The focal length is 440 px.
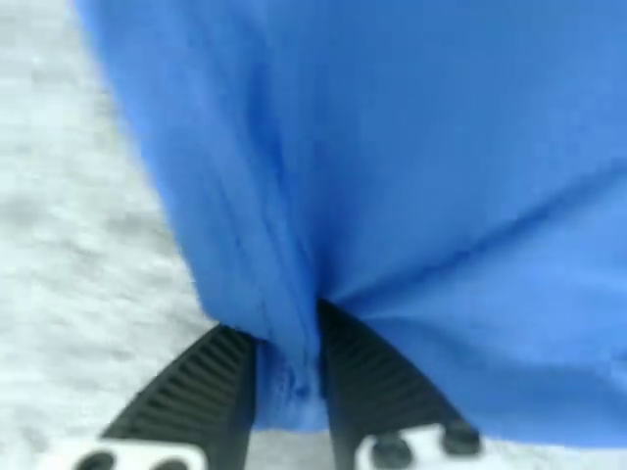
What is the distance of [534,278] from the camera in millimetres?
119

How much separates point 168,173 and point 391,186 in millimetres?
51

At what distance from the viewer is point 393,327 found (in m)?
0.125

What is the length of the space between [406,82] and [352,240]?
3.9 cm

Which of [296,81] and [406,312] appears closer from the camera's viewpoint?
[296,81]

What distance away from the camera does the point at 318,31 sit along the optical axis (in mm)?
86

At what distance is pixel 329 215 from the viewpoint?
10.6 centimetres

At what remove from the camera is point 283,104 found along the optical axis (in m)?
0.093

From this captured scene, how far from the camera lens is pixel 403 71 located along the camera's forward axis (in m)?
0.092

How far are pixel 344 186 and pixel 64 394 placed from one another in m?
0.107

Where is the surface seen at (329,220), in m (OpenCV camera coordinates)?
(0.004, -0.004, 0.107)

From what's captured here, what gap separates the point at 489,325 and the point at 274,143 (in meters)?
0.079

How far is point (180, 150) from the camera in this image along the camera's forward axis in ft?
0.307

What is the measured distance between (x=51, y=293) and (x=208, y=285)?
0.143 feet

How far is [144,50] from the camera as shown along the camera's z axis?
3.33 inches

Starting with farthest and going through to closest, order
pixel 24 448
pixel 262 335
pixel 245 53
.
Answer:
1. pixel 24 448
2. pixel 262 335
3. pixel 245 53

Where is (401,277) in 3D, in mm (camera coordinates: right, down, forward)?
(24, 11, 118)

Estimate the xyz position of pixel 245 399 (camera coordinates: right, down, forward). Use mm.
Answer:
(-15, 37, 101)

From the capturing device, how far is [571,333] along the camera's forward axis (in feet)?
0.410

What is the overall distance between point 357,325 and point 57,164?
8.0 cm

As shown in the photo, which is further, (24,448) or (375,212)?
(24,448)

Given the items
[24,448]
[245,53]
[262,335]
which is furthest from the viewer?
[24,448]
